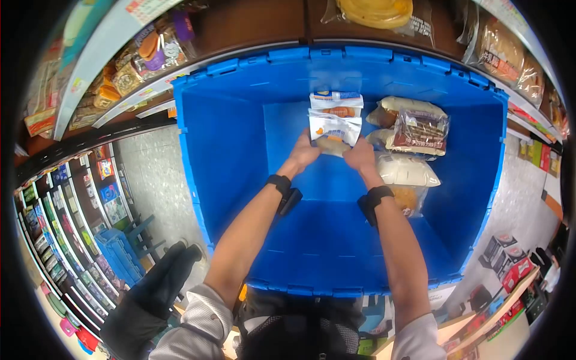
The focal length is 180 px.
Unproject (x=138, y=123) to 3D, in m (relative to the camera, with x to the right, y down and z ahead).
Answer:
(-0.942, -0.353, 0.769)

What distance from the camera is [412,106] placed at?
347mm

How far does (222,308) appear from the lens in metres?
0.19

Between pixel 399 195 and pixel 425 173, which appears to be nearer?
pixel 425 173

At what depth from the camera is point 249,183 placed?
0.52 metres

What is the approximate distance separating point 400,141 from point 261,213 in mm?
340

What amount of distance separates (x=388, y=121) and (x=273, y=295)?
21.51 inches

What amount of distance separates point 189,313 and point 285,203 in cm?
28.3

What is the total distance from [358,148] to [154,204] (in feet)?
6.57

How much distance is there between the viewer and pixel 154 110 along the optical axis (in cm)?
62.6

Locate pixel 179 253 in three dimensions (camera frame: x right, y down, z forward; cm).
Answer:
(-122.4, 75.6, 155.5)

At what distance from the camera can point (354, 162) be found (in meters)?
0.38

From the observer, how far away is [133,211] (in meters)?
1.60

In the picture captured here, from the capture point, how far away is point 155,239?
69.05 inches

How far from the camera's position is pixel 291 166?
15.13 inches

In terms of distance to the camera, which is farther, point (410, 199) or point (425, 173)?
point (410, 199)

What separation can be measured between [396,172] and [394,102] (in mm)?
170

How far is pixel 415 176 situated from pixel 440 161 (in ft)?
0.30

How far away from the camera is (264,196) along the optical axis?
33.0cm

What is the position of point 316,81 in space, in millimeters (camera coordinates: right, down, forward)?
(48, -227, 371)
